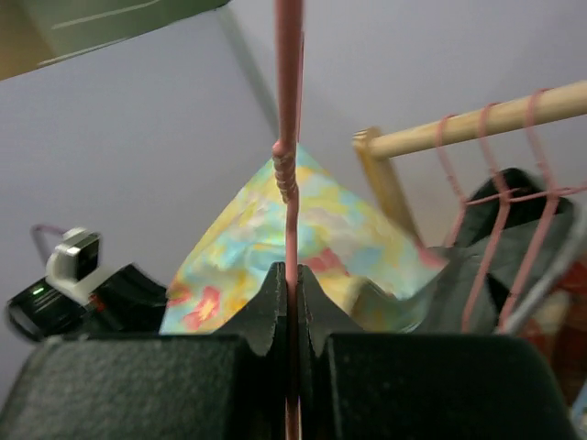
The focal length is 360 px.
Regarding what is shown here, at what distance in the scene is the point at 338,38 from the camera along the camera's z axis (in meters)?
0.847

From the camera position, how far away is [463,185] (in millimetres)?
865

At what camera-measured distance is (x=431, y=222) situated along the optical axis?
0.989 metres

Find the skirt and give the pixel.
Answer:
(275, 247)

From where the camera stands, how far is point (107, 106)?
82.2 centimetres

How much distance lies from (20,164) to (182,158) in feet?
1.136

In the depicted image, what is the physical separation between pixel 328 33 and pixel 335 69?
3.29 inches

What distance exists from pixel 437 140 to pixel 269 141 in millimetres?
793

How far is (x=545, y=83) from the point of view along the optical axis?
25.33 inches

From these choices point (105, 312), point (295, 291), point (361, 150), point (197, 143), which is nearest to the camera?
point (295, 291)

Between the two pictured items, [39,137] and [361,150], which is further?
[39,137]

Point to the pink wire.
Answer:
(288, 137)

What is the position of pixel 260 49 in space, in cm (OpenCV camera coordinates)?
(-10.6, -49.9, 101.8)

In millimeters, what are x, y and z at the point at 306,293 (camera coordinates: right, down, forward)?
(3, 21, 106)

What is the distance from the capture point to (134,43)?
86.4cm

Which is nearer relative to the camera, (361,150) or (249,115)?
(361,150)

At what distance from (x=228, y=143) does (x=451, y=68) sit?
60.2cm

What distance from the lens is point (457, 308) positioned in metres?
0.380

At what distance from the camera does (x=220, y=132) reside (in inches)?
39.94
